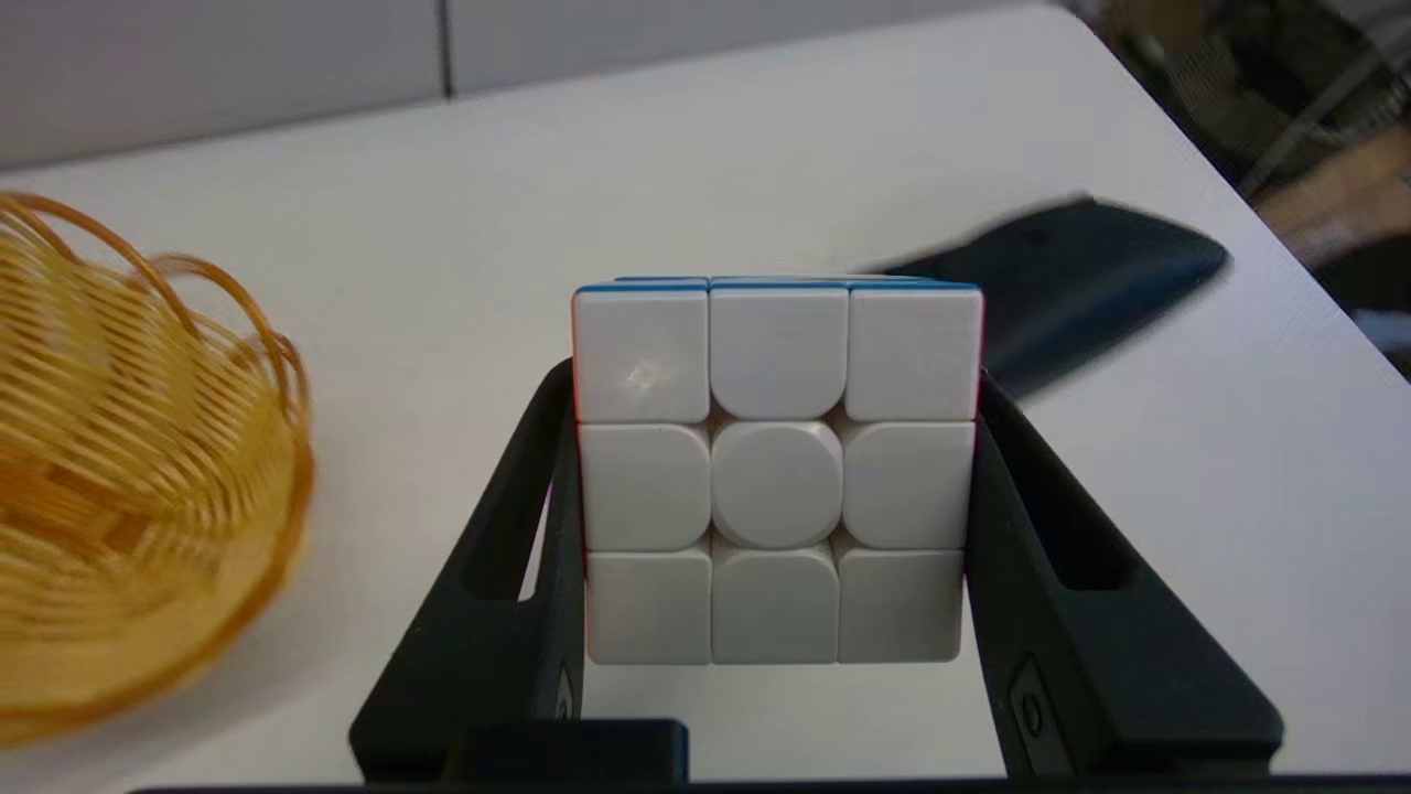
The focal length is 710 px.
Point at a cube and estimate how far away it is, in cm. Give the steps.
Location: (776, 586)
Edge pixels: (712, 600), (838, 600)
Apparent size = 838 - 712 = 126 px
True size ~ 2.0 cm
Depth = focal length * true size / apparent size = 710 * 2.0 / 126 = 11.3 cm
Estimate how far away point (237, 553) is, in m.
0.173
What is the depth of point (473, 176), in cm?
27.6
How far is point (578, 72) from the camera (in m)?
0.312
